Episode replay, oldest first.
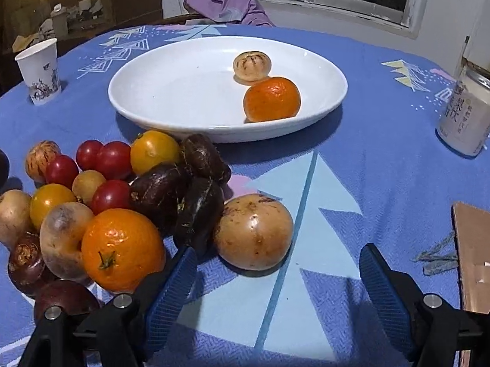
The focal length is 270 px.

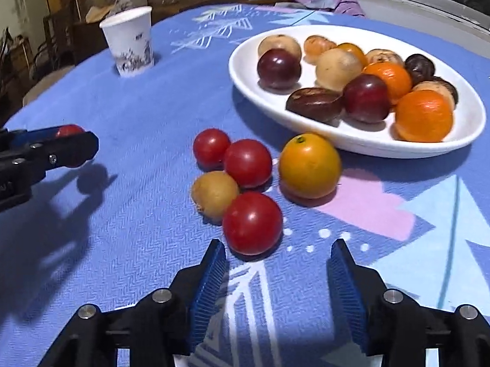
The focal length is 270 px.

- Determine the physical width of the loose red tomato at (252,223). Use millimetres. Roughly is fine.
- It measures about 31 mm.
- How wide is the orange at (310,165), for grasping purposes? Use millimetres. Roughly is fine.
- Looks like 36 mm.
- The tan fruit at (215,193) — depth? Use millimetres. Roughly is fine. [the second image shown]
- The camera is 141 mm from the tan fruit at (215,193).
